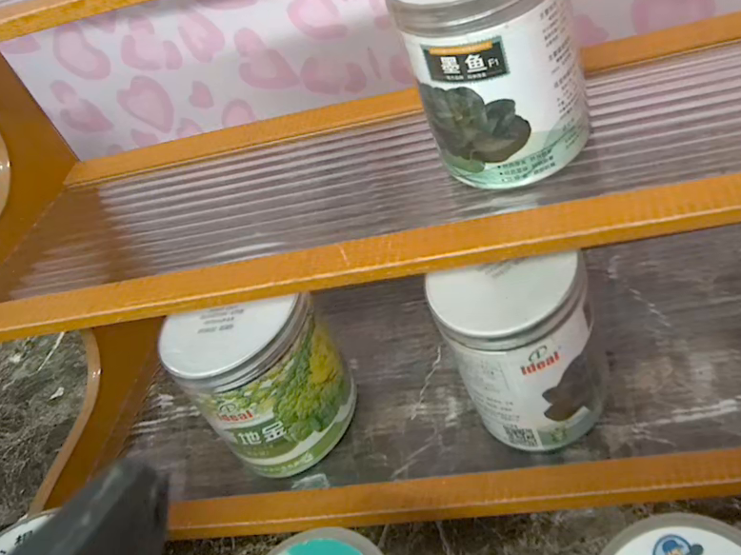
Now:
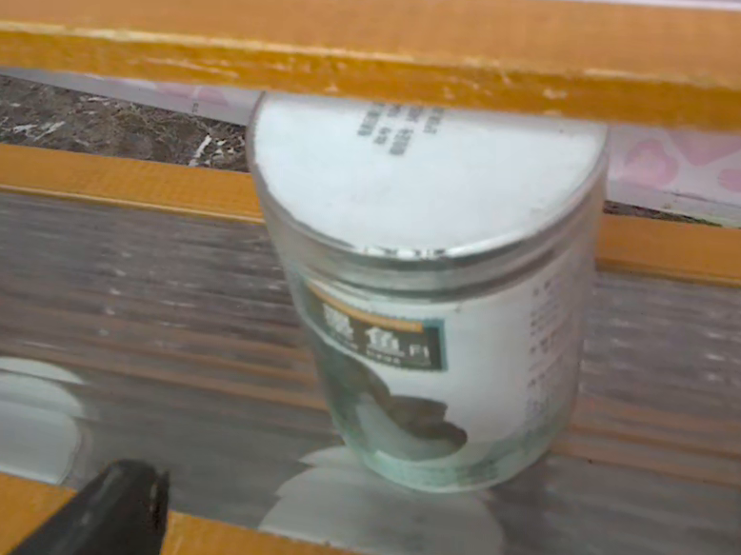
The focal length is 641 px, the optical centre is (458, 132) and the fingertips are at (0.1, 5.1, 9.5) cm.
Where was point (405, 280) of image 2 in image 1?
[478, 15]
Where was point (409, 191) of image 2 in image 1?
out of view
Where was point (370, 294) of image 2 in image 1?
[463, 30]
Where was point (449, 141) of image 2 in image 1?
out of view
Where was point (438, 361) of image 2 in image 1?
[504, 67]
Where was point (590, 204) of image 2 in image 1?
out of view
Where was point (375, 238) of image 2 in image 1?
out of view
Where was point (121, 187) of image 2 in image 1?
[278, 130]
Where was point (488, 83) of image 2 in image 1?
out of view
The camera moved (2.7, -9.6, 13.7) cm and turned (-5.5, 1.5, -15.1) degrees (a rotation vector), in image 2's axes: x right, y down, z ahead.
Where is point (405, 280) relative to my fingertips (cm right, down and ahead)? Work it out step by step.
In image 1: (478, 15)
Lens distortion: small, but non-square pixels can throw off triangulation
Depth by eye ≈ 12.7 cm
Right of the camera ≈ -1.1 cm
Down from the camera ≈ 2.7 cm
From the fingertips = (right, down, depth) − fingertips = (-1.1, 2.7, 12.7) − (0.1, 5.1, 9.5) = (-1.2, -2.4, 3.2) cm
Between the fingers? no
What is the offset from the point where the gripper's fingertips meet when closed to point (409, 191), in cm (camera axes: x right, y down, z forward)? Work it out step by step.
In image 1: out of view, so can't triangulate
Depth by eye ≈ 13.4 cm
Right of the camera = (x − centre x) × depth ÷ focal length = (409 − 458) × 13.4 ÷ 641 = -1.0 cm
Down from the camera = (y − centre y) × depth ÷ focal length = (191 − 132) × 13.4 ÷ 641 = 1.2 cm
From the fingertips = (right, down, depth) − fingertips = (-1.0, 1.2, 13.4) − (0.1, 5.1, 9.5) = (-1.1, -3.9, 3.9) cm
Between the fingers? no
